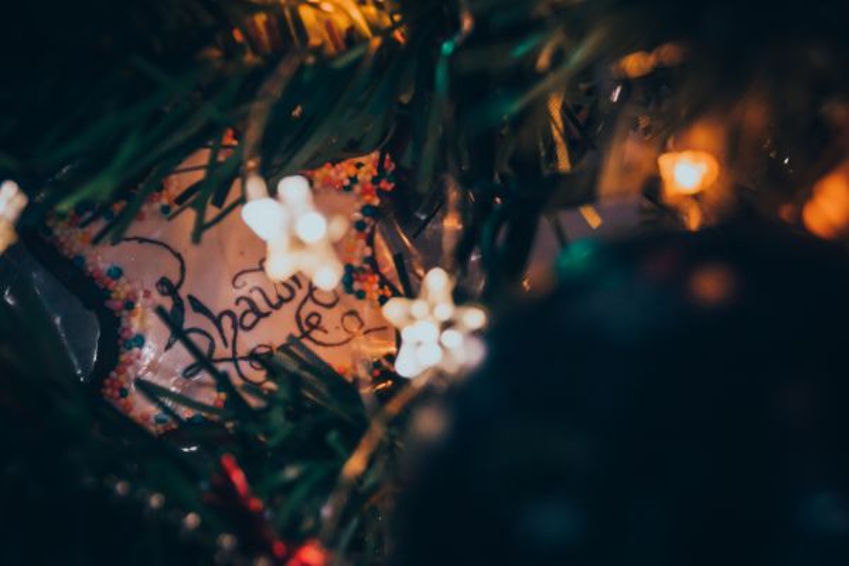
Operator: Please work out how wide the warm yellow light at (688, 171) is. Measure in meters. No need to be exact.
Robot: 0.02
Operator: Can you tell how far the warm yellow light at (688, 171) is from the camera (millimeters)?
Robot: 266
